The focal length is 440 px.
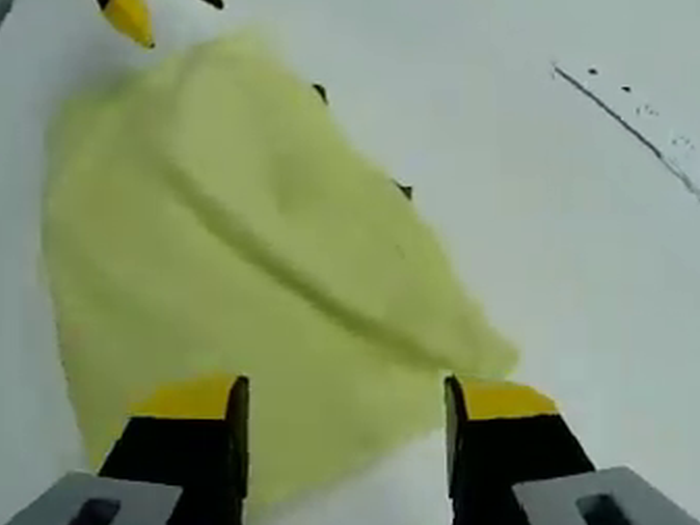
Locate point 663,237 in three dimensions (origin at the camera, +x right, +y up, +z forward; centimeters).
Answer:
(19.7, 0.7, 22.7)

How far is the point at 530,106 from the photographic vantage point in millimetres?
294

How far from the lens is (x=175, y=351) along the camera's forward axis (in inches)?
8.40

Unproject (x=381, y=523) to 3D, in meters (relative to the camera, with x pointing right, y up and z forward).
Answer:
(0.013, -0.116, 0.169)

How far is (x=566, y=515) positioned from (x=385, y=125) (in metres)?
0.272

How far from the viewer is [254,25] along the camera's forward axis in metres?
0.382

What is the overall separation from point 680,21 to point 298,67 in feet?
1.537

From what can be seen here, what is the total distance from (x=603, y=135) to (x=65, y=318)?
38.2 centimetres

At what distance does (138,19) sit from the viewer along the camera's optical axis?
0.839 ft

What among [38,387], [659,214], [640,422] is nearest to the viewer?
[640,422]

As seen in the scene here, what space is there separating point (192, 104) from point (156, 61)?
11.5 cm

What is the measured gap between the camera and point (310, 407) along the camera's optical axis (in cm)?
19.1

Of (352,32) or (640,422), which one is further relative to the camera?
(352,32)

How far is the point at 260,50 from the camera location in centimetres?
35.1

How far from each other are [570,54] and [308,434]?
0.365m

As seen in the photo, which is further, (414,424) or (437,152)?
(437,152)

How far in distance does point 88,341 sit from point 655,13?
2.101 ft

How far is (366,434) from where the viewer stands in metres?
0.187

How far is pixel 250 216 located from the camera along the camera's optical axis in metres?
0.250

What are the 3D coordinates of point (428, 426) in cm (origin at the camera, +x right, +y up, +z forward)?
(3.5, -7.6, 18.9)

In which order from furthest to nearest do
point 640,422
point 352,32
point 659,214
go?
point 352,32
point 659,214
point 640,422

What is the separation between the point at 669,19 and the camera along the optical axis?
0.367 meters

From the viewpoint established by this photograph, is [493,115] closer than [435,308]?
No
